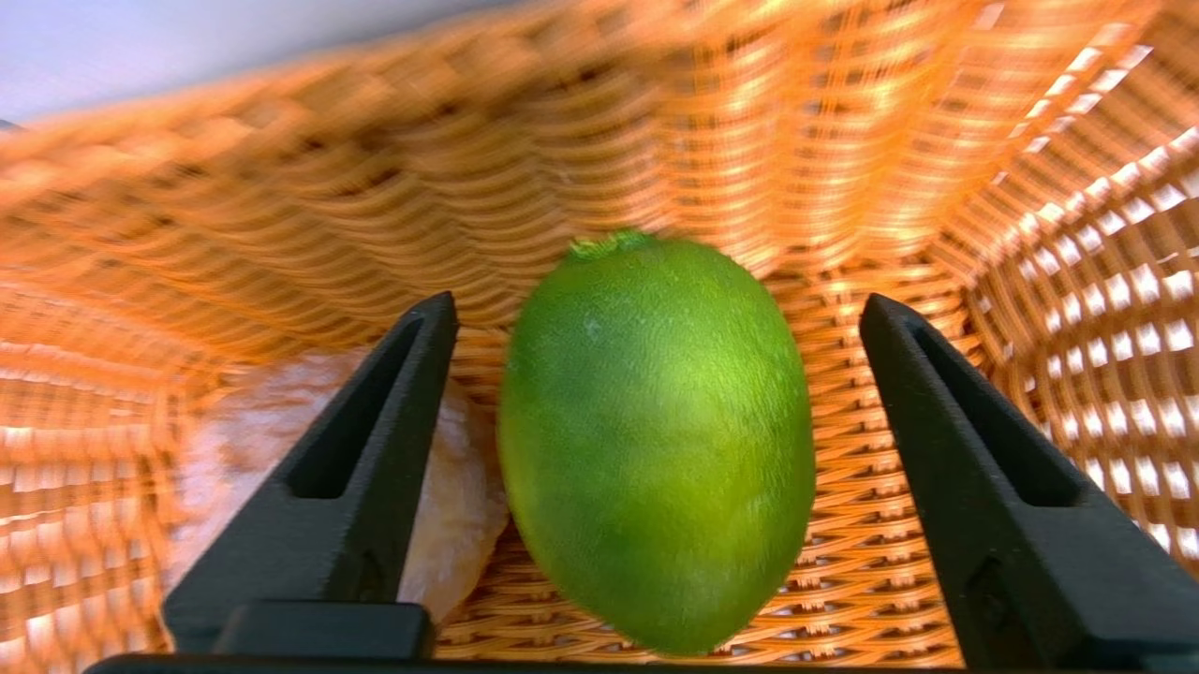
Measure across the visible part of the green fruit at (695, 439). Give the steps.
Real size ≈ 6.4 cm
Edges: (500, 459), (810, 428)
Size in the image = √((810 − 500)² + (459 − 428)²) = 312 px
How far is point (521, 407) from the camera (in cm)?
12.3
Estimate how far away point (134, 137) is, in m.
0.115
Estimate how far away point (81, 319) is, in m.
0.157
